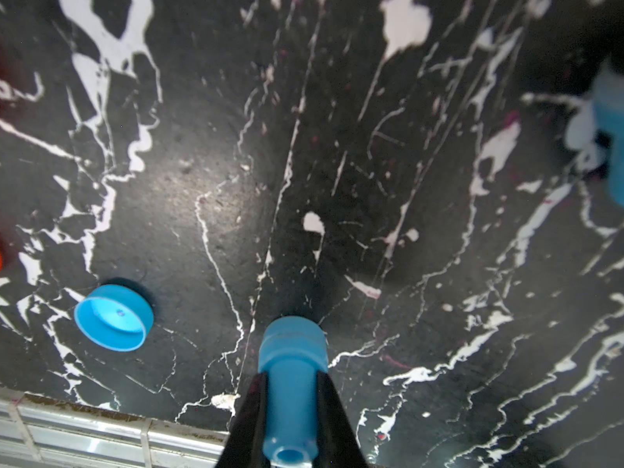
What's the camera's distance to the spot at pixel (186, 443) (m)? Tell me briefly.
Around 0.140 m.
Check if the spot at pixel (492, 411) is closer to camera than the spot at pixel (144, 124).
Nope
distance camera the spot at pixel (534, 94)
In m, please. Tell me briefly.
0.062 m, roughly.
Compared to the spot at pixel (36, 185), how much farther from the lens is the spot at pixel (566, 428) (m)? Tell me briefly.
The gap is 0.055 m.
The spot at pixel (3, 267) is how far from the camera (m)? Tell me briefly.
That's 0.086 m.
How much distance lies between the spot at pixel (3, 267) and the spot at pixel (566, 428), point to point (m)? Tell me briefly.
It comes to 0.240 m.
